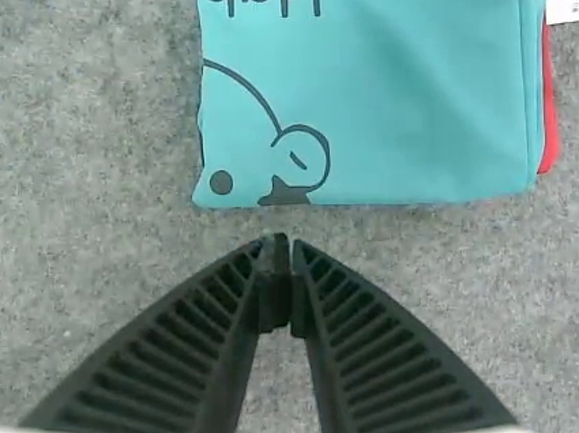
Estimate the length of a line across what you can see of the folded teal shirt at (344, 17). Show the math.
True span ≈ 14.0 cm
Edges: (199, 17), (544, 17)
Span in pixels = 544 - 199 = 345 px
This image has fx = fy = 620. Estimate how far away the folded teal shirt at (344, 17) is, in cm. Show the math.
Depth = focal length · true span / span in pixels = 620 · 14.0 / 345 = 25.2 cm
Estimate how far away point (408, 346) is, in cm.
9.7
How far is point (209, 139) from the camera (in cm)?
25.2
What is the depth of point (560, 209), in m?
0.312
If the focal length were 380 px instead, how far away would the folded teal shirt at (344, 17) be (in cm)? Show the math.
Depth = focal length · true span / span in pixels = 380 · 14.0 / 345 = 15.4 cm
